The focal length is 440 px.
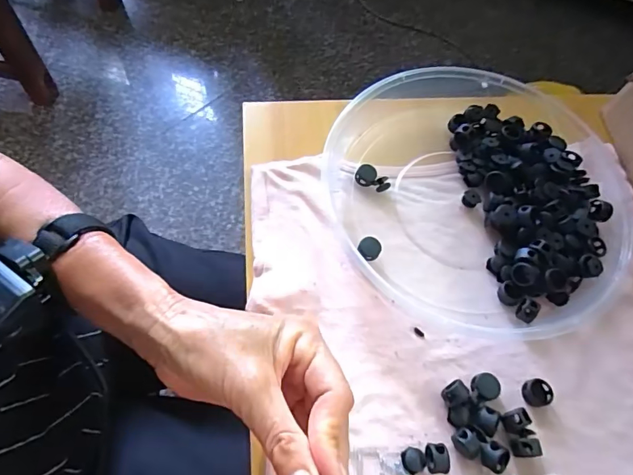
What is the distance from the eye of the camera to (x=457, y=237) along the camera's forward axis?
358 millimetres

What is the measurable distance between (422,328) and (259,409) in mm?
152

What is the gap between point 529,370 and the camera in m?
0.316

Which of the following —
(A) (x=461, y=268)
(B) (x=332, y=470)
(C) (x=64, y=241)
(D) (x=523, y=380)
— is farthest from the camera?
(A) (x=461, y=268)

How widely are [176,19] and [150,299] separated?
44.51 inches

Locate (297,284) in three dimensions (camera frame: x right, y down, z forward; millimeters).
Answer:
(-15, 34, 324)

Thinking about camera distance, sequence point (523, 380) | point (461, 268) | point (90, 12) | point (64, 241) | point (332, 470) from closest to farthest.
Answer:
1. point (332, 470)
2. point (64, 241)
3. point (523, 380)
4. point (461, 268)
5. point (90, 12)

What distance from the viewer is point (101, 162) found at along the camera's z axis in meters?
0.957

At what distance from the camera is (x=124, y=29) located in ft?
3.711

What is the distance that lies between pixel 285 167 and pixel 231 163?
2.138 ft

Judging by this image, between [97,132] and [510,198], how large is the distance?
0.944 meters

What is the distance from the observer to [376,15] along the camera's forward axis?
1206 millimetres

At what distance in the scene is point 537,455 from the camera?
286 millimetres

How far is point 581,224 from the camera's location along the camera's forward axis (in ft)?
1.130

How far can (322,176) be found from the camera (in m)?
0.367

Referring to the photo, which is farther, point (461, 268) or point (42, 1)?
point (42, 1)

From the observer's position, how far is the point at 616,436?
30.2 centimetres

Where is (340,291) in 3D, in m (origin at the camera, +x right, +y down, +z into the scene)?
(0.018, 0.040, 0.329)

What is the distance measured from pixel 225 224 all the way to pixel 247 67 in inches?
17.59

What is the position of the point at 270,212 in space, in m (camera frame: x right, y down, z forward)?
(-0.038, -0.021, 0.350)

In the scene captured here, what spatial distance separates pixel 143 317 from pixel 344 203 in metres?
0.183

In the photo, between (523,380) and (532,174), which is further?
(532,174)

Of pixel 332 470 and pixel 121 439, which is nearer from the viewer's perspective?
pixel 332 470
